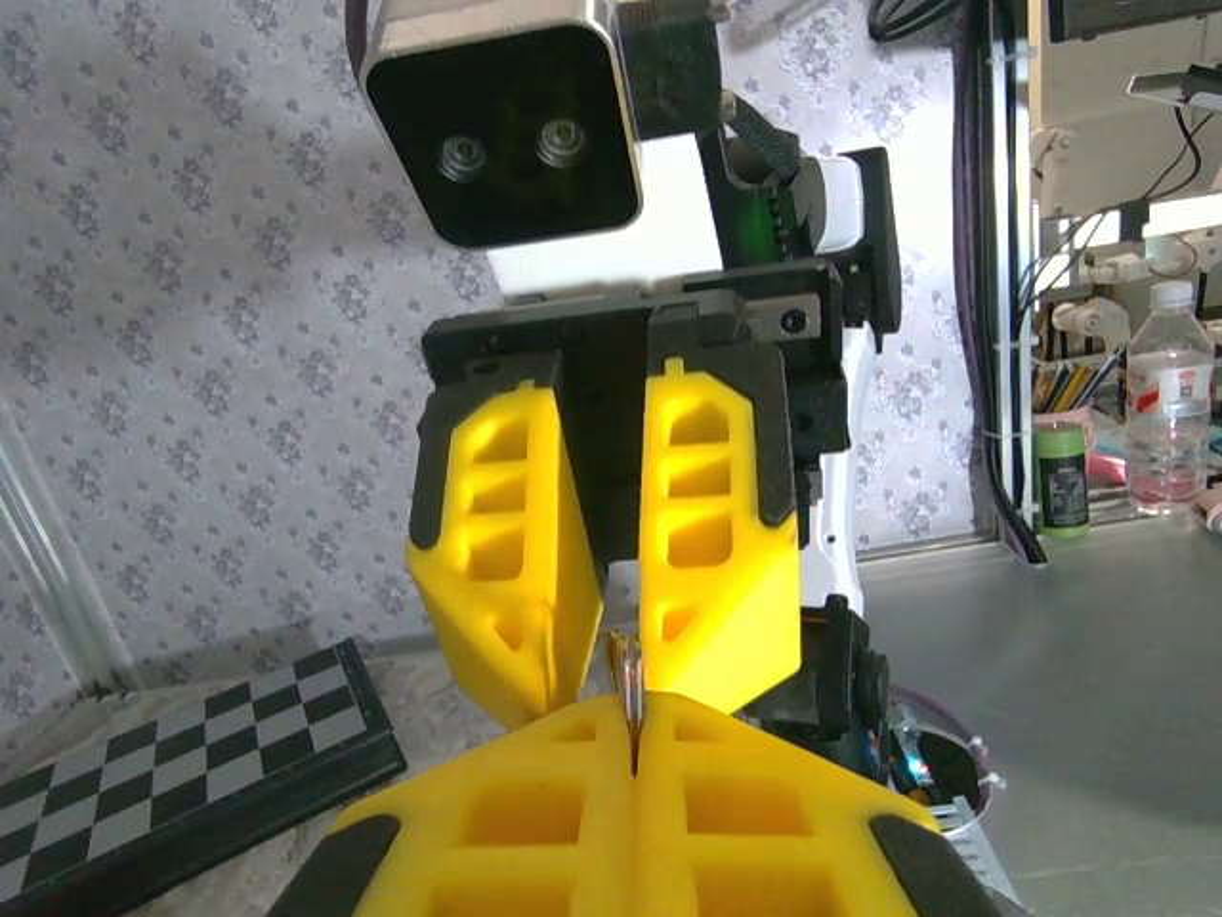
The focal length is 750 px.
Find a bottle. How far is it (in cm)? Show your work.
Location: (1173, 348)
Edge pixels: (1161, 513), (1175, 281)
Span in pixels = √((1175 - 1161)² + (513 - 281)²) = 232 px
Actual span ≈ 22.7 cm
Depth = focal length · actual span / span in pixels = 750 · 22.7 / 232 = 73.4 cm
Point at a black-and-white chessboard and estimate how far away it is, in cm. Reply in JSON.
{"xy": [128, 816], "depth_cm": 55.3}
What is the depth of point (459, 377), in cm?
16.3
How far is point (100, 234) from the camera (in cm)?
71.8
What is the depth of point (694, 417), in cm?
13.8
